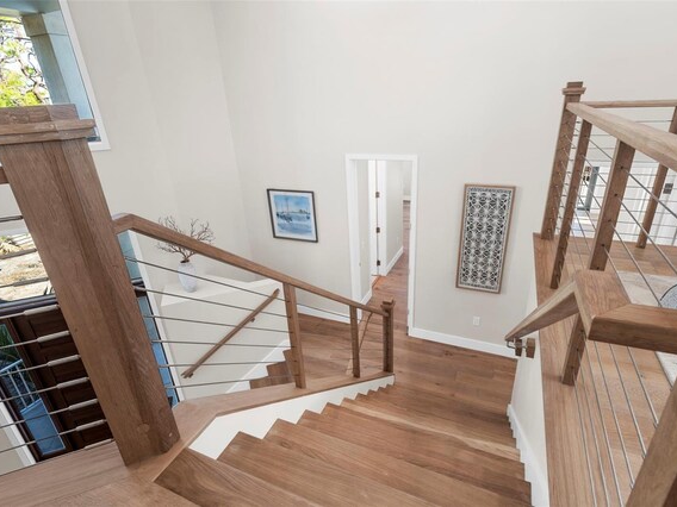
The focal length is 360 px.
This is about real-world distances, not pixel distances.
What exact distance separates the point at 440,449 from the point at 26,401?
4098 millimetres

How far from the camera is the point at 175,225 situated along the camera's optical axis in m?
3.90

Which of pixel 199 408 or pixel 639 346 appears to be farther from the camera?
pixel 199 408

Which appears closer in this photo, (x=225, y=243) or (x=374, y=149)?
(x=374, y=149)

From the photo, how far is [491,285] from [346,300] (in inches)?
84.6

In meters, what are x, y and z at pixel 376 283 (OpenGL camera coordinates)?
(0.61, -0.49, -5.87)

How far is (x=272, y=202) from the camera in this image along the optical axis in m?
4.72

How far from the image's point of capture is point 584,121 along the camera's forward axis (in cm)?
175

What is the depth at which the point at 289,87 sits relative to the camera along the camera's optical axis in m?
4.04

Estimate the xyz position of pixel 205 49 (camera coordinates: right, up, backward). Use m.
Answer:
(-1.46, 2.25, -4.05)

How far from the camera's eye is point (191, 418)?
1.52m

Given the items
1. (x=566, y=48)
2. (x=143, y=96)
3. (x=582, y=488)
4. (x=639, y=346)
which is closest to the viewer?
(x=639, y=346)

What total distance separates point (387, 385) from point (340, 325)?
153cm

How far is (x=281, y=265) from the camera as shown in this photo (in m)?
5.08

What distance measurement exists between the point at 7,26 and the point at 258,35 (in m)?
2.08

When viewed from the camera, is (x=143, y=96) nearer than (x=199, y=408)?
No

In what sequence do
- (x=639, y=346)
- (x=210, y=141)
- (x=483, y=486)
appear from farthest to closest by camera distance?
(x=210, y=141) → (x=483, y=486) → (x=639, y=346)

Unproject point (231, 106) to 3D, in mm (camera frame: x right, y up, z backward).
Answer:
(-1279, 1772, -4423)

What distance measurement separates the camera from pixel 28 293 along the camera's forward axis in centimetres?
317

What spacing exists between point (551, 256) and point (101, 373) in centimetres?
235

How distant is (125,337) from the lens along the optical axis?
1085 mm

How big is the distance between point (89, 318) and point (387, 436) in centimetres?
195

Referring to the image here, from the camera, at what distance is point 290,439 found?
1.96 meters
